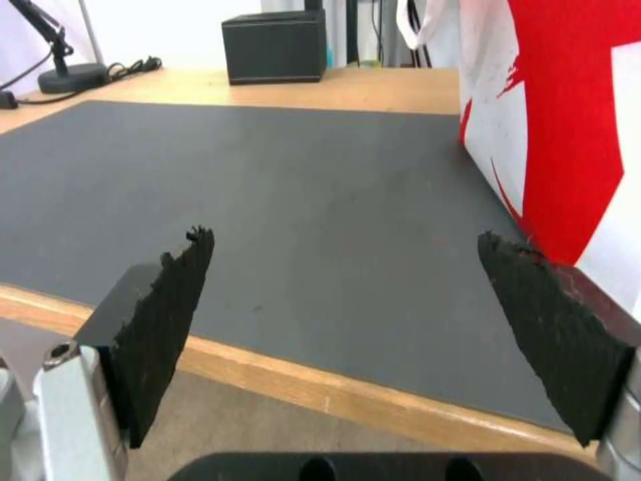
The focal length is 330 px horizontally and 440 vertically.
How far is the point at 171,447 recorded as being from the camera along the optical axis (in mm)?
1093

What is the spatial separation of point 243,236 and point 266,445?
0.927 m

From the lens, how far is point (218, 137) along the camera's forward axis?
504 mm

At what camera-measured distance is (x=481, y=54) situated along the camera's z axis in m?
0.302

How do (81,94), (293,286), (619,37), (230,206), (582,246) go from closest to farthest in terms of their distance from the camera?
1. (619,37)
2. (582,246)
3. (293,286)
4. (230,206)
5. (81,94)

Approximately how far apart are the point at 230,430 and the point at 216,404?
0.110 m

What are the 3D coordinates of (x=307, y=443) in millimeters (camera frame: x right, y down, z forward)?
(-47, 521, 1079)

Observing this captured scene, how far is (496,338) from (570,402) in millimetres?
139

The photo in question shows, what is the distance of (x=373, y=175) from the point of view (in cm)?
38.9

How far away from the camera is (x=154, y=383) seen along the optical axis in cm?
9.2

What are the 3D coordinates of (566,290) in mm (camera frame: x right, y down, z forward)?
(68, 12, 90)

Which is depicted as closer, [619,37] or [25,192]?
[619,37]

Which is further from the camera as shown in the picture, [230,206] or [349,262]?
[230,206]

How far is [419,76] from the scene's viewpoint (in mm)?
675

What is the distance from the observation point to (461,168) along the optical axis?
0.387 meters

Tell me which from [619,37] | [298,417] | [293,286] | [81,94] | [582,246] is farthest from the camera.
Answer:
[298,417]

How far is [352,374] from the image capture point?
0.207 m

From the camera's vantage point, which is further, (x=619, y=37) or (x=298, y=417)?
(x=298, y=417)

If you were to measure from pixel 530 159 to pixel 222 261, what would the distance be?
26.1cm

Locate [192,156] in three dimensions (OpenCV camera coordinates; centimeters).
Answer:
(-18.2, -8.3, 45.8)

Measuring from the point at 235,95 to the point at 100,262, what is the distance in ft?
1.389

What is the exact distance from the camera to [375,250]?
29.2 cm

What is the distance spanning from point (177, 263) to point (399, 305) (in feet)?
0.579
